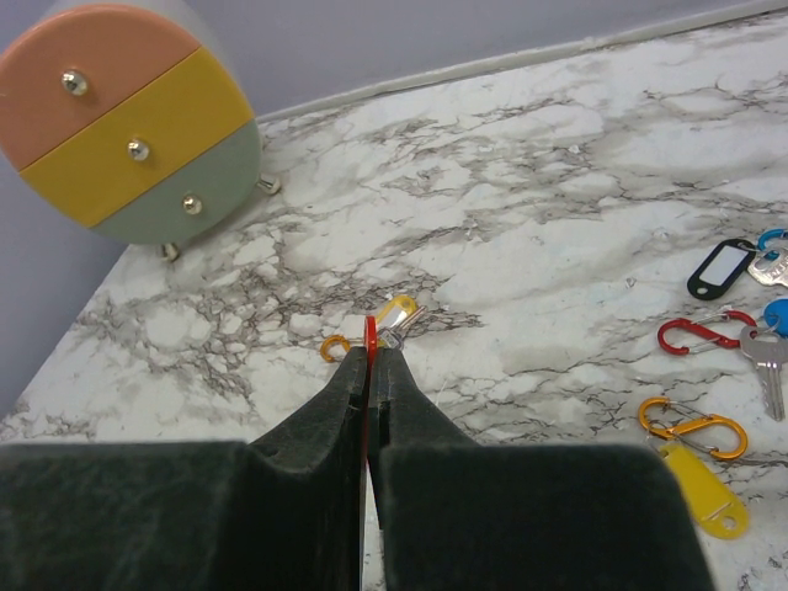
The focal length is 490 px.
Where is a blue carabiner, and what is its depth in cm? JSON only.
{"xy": [767, 237], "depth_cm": 29.7}
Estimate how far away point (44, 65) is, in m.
0.421
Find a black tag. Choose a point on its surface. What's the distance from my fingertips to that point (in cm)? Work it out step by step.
Where the fingertips would meet: at (374, 357), depth ≈ 14.9 cm
Black tag: at (723, 265), depth ≈ 29.9 cm
Forward = object depth − fingertip depth = 29.9 − 14.9 = 15.0 cm
Right of the fingertips ≈ 21.1 cm
Down from the fingertips ≈ -3.8 cm
Total distance = √(forward² + right² + down²) = √(15.0² + 21.1² + (-3.8)²) = 26.2 cm
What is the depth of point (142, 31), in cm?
43.0
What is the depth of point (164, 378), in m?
0.476
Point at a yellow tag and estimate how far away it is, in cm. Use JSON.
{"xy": [718, 510], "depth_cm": 23.2}
